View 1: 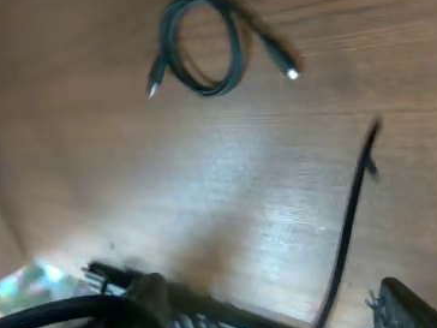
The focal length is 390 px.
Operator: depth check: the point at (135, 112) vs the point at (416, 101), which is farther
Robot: the point at (135, 112)
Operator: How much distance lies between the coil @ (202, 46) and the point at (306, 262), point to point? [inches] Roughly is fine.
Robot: 9 inches
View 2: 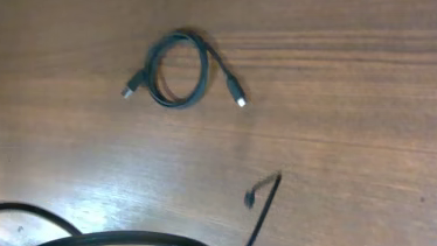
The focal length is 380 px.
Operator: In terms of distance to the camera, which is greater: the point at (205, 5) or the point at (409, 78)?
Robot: the point at (205, 5)
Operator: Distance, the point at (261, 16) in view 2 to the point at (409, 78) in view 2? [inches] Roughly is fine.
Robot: 6 inches
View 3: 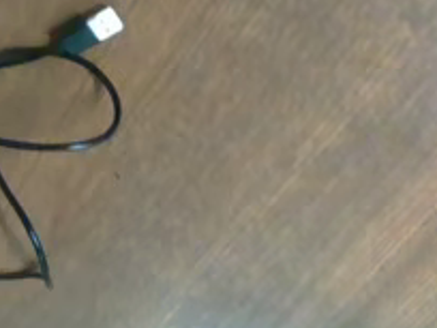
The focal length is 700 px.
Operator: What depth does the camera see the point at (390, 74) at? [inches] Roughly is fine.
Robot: 13 inches
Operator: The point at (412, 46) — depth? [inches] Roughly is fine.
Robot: 12 inches
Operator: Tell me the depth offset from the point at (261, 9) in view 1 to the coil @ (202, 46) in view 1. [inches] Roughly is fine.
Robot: 2 inches
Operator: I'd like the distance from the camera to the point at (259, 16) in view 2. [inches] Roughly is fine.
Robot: 16 inches
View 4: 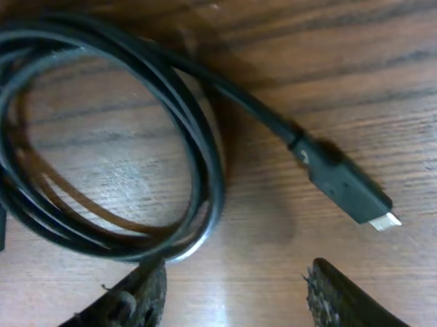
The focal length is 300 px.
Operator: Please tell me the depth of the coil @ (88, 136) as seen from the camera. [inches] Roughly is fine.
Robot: 4 inches
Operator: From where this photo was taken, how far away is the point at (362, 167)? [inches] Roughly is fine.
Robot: 3 inches
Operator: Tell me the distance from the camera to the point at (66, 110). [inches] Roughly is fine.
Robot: 4 inches
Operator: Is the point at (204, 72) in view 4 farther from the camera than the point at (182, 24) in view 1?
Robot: no
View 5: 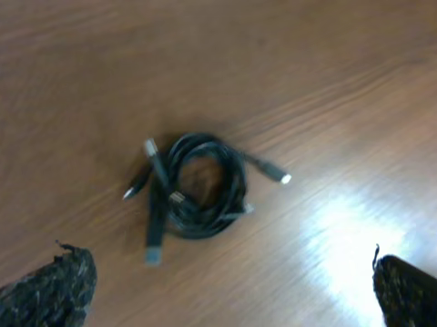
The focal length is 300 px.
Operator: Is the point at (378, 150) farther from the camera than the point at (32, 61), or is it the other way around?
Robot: the point at (378, 150)
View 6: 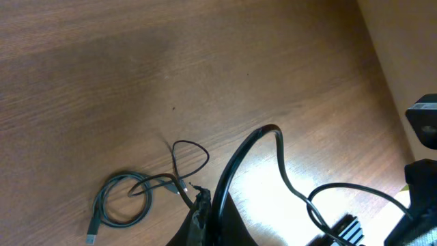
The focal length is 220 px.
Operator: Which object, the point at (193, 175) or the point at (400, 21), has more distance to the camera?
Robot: the point at (400, 21)
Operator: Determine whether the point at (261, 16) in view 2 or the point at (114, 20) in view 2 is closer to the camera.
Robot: the point at (261, 16) in view 2
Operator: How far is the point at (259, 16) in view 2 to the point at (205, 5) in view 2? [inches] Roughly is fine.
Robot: 3 inches
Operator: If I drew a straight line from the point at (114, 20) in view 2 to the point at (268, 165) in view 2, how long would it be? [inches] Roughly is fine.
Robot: 11 inches
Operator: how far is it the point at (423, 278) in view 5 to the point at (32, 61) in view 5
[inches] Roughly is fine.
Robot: 12 inches
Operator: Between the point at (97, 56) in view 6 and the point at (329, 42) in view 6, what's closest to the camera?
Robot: the point at (97, 56) in view 6
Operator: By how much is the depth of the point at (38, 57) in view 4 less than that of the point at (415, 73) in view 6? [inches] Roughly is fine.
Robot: 22 inches
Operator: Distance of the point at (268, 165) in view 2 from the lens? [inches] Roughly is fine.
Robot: 15 inches
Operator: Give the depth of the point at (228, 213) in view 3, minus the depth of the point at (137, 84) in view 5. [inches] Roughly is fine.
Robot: 3 inches
